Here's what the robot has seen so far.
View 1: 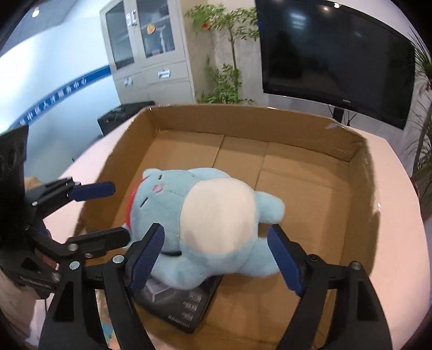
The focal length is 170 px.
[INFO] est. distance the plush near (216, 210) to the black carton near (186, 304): 12.7 cm.
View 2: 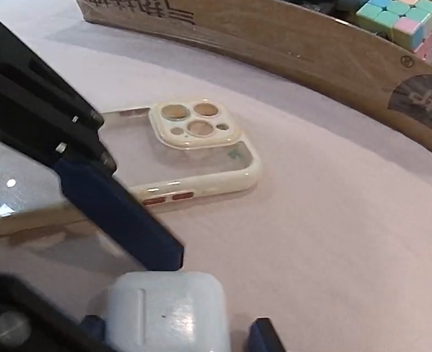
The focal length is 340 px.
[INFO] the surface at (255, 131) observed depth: 21.4 cm.
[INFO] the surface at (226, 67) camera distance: 27.4 cm.
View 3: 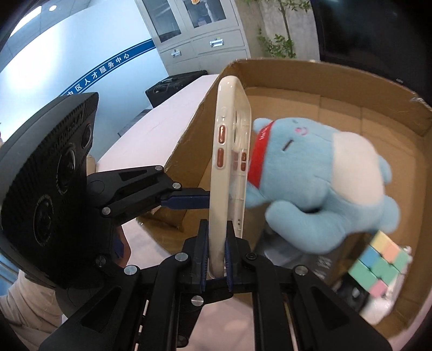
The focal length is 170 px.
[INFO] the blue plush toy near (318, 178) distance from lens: 11.4 cm.
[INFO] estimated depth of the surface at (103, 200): 10.1 cm.
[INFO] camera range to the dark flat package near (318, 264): 12.7 cm.
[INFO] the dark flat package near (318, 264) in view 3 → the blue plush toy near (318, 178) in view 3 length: 9.0 cm.
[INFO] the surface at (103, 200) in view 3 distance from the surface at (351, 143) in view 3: 21.1 cm.
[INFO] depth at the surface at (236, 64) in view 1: 98.1 cm.
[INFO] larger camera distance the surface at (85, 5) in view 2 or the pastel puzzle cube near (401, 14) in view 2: The surface at (85, 5) in view 2.
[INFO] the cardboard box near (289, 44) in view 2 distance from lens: 23.6 cm.
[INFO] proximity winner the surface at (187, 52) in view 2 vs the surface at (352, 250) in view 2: The surface at (352, 250) in view 2.
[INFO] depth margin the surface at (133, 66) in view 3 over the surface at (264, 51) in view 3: 14.1 cm.
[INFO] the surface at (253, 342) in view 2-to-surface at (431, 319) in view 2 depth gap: 2.6 cm.
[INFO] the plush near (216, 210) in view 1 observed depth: 16.3 cm.
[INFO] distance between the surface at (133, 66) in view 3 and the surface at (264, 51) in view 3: 100.8 cm.
